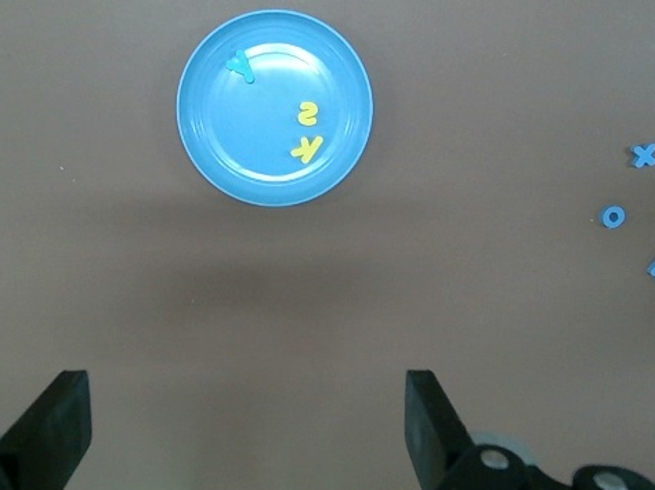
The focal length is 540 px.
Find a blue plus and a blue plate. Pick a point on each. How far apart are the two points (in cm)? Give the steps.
Blue plus: pixel (643, 152), depth ≈ 57.8 cm
Blue plate: pixel (274, 91), depth ≈ 55.4 cm
Difference in the image plane ≈ 40.6 cm
Depth difference = 57.8 - 55.4 = 2.4 cm
Total distance = √(difference in the image plane² + depth difference²) = √(40.6² + 2.4²) = 40.7 cm
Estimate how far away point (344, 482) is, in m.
0.644
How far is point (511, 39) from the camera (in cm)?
55.7
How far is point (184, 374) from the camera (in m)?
0.611
